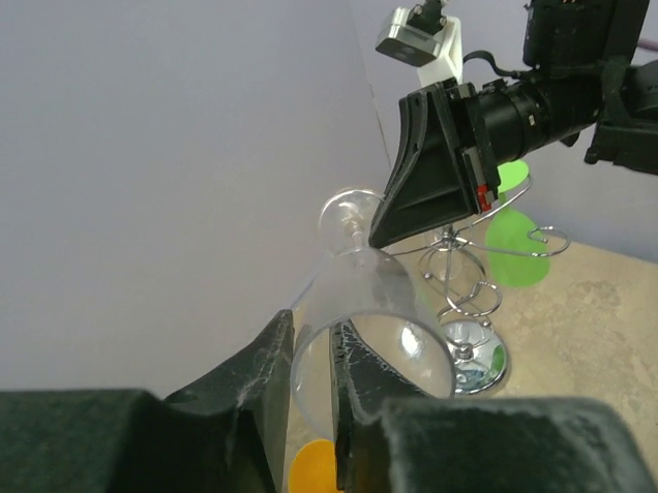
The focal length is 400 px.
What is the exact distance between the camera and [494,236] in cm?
54.3

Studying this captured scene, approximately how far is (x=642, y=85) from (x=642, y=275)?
57.0 cm

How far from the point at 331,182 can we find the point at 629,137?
2.210ft

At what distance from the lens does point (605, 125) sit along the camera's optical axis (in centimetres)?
27.8

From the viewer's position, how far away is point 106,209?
0.578 m

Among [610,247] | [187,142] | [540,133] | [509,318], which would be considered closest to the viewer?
[540,133]

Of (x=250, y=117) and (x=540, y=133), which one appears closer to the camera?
(x=540, y=133)

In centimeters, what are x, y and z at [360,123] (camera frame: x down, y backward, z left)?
(-28.3, -92.8, -7.3)

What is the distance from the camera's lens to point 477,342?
69.1 centimetres

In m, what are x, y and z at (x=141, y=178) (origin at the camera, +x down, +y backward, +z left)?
(-0.102, -0.603, 0.281)

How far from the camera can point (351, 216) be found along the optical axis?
0.333 meters

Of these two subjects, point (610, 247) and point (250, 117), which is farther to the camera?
point (610, 247)

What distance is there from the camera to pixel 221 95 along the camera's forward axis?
65.9 centimetres

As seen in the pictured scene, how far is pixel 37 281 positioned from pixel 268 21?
1.760 feet

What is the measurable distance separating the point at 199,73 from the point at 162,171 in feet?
0.524

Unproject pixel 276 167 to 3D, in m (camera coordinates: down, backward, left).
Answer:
(-0.152, -0.784, 0.101)

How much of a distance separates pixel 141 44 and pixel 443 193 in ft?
1.592

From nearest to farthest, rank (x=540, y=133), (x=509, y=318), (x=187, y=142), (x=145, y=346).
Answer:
(x=540, y=133), (x=187, y=142), (x=145, y=346), (x=509, y=318)

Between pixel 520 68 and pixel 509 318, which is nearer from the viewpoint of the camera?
pixel 520 68

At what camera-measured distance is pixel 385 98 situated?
0.915 m

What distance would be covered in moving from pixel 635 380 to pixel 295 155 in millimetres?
695

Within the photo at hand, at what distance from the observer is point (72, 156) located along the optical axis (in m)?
0.530

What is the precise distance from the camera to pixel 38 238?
528mm
